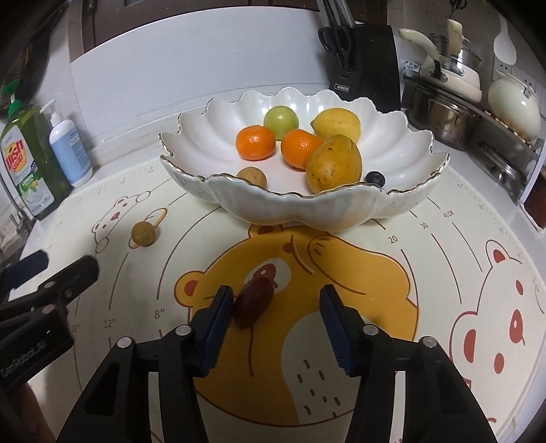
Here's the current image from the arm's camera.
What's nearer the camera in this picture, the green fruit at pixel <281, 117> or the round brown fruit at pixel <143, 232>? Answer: the round brown fruit
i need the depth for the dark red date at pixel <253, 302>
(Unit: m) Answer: around 0.117m
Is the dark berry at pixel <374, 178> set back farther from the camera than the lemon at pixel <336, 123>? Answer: no
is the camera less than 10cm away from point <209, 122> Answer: no
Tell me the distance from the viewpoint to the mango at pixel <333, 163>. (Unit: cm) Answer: around 15.7cm
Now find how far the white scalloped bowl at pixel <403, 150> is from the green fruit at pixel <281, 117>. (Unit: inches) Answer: around 6.2in
